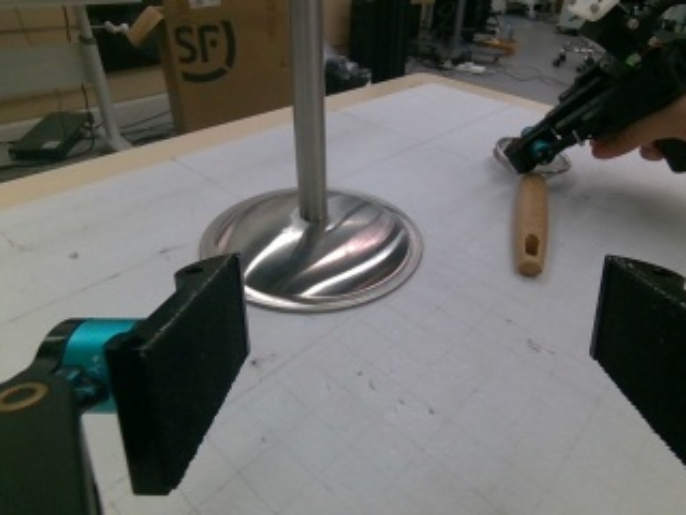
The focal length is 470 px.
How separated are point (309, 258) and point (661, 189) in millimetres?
352

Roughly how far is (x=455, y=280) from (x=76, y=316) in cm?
22.1

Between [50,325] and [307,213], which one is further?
[307,213]

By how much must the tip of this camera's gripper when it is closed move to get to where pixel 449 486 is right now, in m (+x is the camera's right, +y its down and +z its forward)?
(0.024, 0.084, 0.068)

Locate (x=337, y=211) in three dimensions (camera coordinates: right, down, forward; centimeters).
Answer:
(-0.3, -3.4, 34.1)

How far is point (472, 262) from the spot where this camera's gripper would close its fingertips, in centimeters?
21.8

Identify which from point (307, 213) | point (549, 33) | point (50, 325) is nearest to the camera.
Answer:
point (50, 325)

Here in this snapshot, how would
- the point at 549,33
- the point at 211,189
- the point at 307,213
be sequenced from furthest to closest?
the point at 549,33
the point at 211,189
the point at 307,213

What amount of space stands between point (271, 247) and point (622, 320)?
237 mm

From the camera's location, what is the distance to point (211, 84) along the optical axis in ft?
5.717

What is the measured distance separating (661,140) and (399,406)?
0.291 m

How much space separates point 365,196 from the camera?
36.4 cm

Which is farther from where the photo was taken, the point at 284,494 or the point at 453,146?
the point at 453,146

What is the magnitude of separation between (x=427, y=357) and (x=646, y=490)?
0.108 m

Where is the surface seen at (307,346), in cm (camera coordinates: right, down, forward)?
(-1.8, 4.6, 24.3)

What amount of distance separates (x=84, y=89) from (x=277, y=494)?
8.090 feet

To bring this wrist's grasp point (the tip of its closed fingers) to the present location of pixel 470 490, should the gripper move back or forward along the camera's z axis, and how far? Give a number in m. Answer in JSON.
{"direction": "forward", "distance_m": 0.067}

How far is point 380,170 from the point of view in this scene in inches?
17.21

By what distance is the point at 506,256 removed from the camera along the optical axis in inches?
12.77

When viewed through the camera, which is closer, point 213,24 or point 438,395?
point 438,395

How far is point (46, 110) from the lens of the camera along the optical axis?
2.173 m

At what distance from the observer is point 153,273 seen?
0.292 m

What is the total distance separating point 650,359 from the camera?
82 millimetres

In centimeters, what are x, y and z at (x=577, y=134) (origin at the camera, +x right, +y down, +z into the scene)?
(18.0, -9.4, 34.3)

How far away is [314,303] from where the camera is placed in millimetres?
266

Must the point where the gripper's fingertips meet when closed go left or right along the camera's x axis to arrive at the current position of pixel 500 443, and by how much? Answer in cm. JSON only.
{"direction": "right", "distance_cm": 5.0}

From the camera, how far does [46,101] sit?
215.6 centimetres
